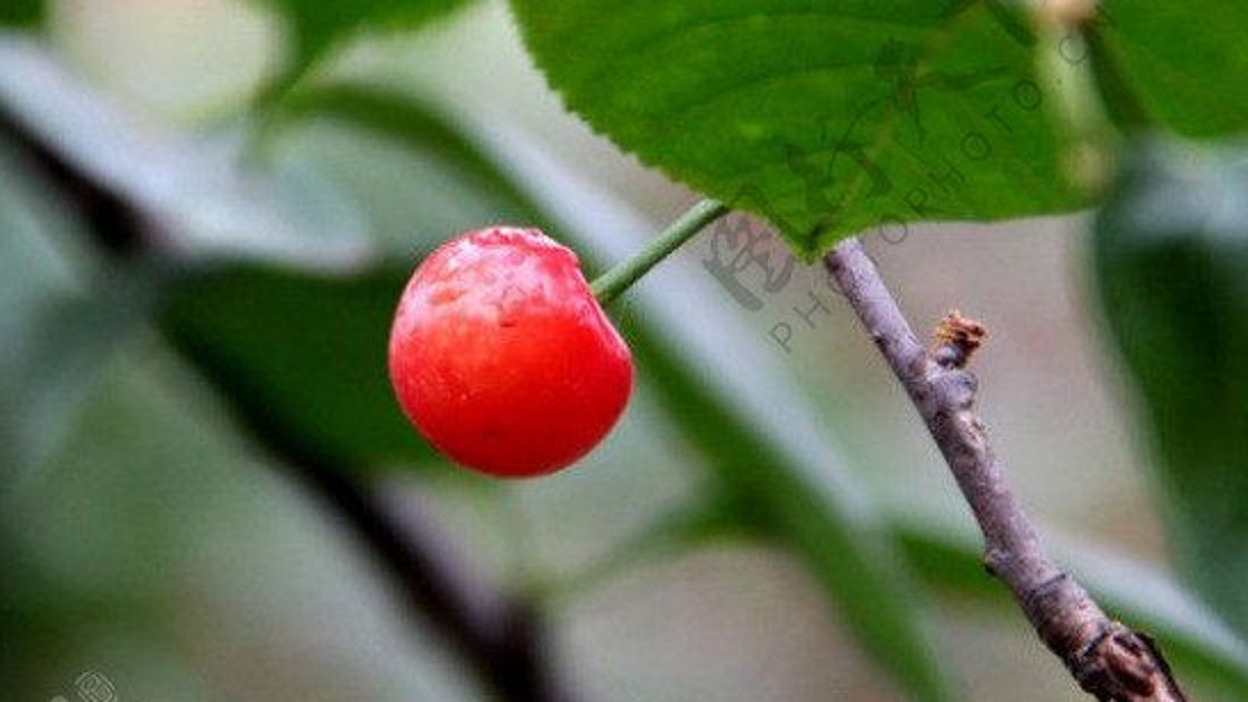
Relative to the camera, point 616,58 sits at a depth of 233mm.
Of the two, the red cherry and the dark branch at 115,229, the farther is the dark branch.
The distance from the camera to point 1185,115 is 240mm.
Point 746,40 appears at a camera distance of 228mm.
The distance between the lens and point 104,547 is 429mm.
